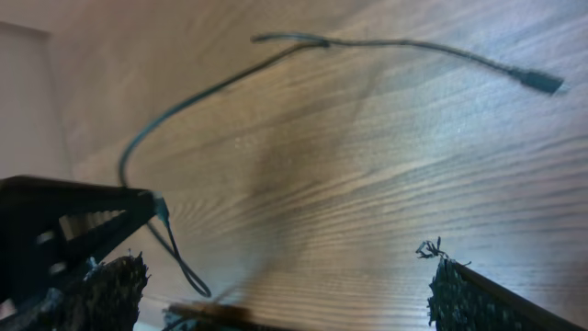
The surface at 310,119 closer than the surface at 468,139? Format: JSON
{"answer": false}
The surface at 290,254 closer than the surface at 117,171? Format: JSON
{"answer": true}
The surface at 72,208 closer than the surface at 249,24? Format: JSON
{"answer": true}
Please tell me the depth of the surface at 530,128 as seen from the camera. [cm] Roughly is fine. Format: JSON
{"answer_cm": 24}
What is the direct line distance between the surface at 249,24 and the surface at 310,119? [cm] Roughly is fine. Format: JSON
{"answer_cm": 16}
